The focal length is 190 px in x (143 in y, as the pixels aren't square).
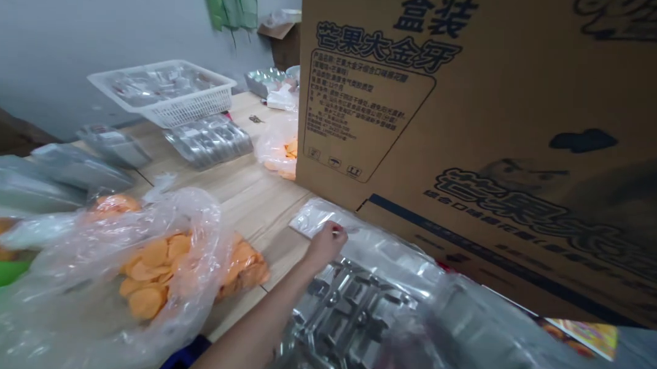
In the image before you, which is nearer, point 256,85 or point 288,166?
point 288,166

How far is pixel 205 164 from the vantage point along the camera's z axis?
61.0 centimetres

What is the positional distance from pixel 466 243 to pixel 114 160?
97.6cm

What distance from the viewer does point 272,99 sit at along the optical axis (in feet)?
2.84

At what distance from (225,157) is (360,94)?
552 millimetres

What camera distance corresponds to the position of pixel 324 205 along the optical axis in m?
0.59

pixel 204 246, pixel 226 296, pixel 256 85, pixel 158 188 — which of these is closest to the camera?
pixel 204 246

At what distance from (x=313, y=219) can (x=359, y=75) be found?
454 mm

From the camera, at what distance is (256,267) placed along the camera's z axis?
460mm

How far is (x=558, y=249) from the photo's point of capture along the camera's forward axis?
321 millimetres

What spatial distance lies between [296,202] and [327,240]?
26.5 cm

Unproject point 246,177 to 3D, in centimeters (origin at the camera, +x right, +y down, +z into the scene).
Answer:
(-28.1, -3.2, 64.1)

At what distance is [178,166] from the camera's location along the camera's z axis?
62.7cm

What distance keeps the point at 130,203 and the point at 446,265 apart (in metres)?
0.84

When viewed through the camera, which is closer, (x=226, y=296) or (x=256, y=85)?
(x=226, y=296)

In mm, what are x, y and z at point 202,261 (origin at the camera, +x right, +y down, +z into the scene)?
(-223, 178, 347)

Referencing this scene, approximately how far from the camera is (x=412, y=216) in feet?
1.46

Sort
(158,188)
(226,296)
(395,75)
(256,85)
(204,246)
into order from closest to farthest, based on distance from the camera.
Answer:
(395,75) < (204,246) < (226,296) < (158,188) < (256,85)

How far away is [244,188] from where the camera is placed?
617 mm

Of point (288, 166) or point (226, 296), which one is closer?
point (226, 296)

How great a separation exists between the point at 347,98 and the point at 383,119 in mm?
70

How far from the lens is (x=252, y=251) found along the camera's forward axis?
1.600ft

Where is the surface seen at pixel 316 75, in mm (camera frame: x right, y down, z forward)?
(-19, -222, 274)
